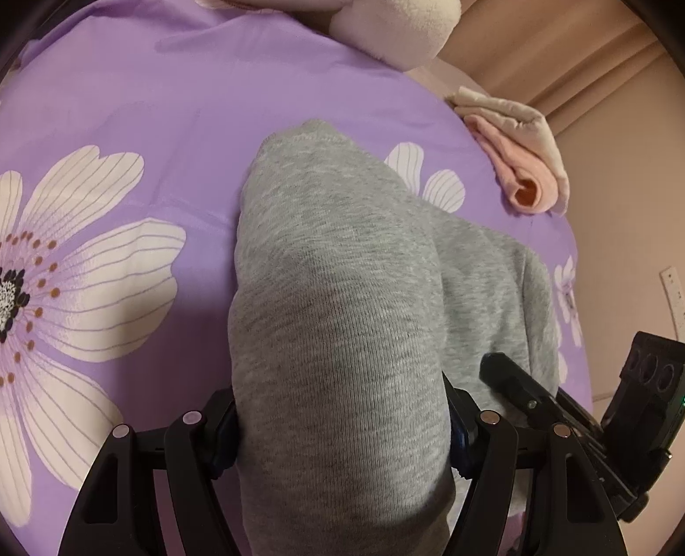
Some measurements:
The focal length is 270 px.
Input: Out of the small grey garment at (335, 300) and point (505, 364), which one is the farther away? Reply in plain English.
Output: Comparing point (505, 364) and the small grey garment at (335, 300), the more distant object is point (505, 364).
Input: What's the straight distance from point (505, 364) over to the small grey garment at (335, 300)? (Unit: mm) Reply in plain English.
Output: The segment joining point (505, 364) and the small grey garment at (335, 300) has a length of 111 mm.
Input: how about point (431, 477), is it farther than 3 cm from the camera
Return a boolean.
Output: True
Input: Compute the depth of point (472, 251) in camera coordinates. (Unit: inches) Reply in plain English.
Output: Measured from the camera, point (472, 251) is 6.2 in away.
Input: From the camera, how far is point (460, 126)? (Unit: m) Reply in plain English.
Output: Point (460, 126) has a depth from the camera of 0.341 m.
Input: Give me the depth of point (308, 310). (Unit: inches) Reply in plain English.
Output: The camera sees point (308, 310) at a depth of 2.9 in.
